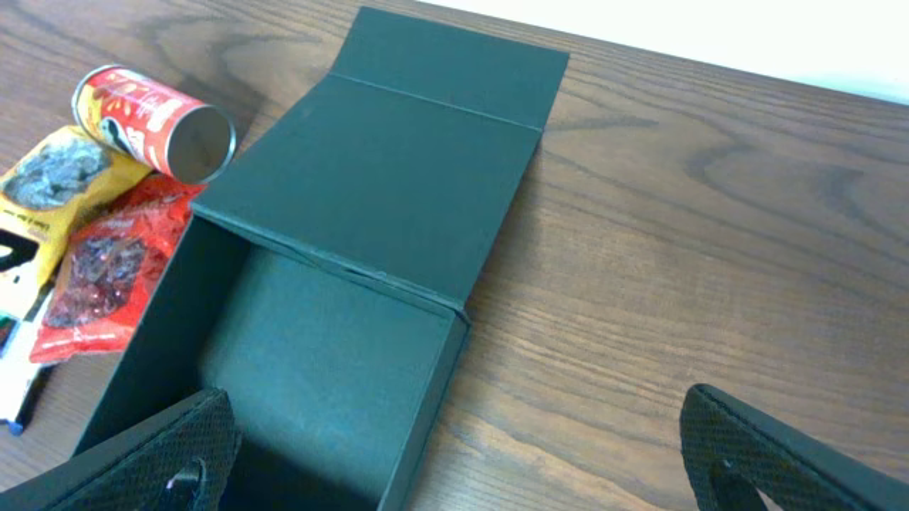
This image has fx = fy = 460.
Q1. Which of the yellow packet or the box at [304, 318] is nearest the gripper's fingertips?
A1. box

Q2. Right or left: which way to slide the gripper toward the red snack bag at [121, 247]?
A2. left

Q3. If the end effector travels 10 centimeters straight along where it's pointed, does it stop short of the red snack bag?
A3. yes

